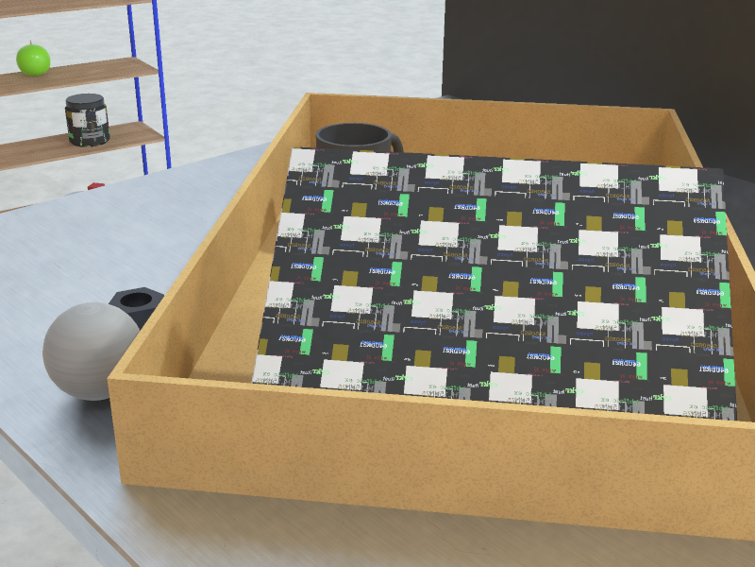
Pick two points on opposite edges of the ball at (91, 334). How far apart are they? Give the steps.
Real span ≈ 6.4 cm
Edges: (65, 392), (106, 303)
Span in the image = √((106 - 65)² + (392 - 303)²) = 98 px
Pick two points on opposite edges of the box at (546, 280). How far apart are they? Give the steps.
Real span ≈ 28.7 cm
Edges: (273, 259), (729, 294)
Span in the image = √((729 - 273)² + (294 - 259)²) = 457 px
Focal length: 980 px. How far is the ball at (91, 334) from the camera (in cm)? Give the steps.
Distance = focal length · real span / span in the image = 980 · 6.4 / 98 = 64.0 cm
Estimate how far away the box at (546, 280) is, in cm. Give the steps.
Distance = focal length · real span / span in the image = 980 · 28.7 / 457 = 61.5 cm
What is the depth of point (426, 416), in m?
0.55
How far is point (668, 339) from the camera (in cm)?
59.6
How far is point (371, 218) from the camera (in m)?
0.65
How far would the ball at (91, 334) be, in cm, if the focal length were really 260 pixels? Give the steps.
Distance = focal length · real span / span in the image = 260 · 6.4 / 98 = 17.0 cm
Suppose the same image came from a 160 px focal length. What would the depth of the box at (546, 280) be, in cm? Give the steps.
Distance = focal length · real span / span in the image = 160 · 28.7 / 457 = 10.0 cm
